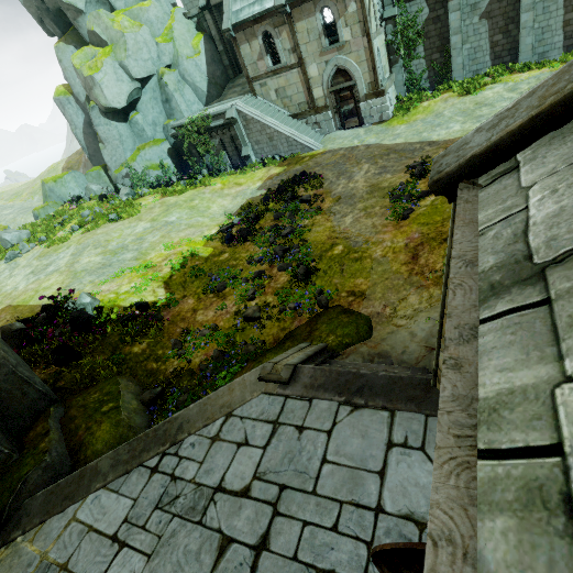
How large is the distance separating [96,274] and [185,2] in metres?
23.5

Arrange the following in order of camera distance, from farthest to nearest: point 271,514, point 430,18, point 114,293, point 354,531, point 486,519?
1. point 430,18
2. point 114,293
3. point 271,514
4. point 354,531
5. point 486,519

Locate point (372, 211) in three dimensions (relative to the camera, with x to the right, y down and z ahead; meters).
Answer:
(3.38, -2.91, 13.55)

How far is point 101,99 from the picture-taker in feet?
80.7

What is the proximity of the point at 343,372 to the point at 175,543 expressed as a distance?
12.4 feet

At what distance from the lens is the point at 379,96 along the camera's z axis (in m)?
21.0

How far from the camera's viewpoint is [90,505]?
21.3 feet

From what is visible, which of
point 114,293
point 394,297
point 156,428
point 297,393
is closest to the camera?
point 297,393

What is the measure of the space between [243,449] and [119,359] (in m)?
6.36

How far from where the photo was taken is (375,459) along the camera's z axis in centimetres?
526

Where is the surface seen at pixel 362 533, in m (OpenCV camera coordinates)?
(1.01, 3.27, 4.60)

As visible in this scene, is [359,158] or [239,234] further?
[359,158]

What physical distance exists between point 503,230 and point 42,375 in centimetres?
1207

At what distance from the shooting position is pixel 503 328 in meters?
1.64

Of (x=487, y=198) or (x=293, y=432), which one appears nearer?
(x=487, y=198)

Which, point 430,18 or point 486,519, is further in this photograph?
point 430,18

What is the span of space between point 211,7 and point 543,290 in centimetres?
3244

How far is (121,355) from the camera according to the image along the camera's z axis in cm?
1099

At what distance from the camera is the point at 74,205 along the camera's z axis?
86.2 ft

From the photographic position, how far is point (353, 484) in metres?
5.11

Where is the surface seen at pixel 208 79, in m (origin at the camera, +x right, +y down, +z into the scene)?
(-5.71, -15.32, 26.47)

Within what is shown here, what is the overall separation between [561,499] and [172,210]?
68.4 ft

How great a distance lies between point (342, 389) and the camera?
21.0 ft
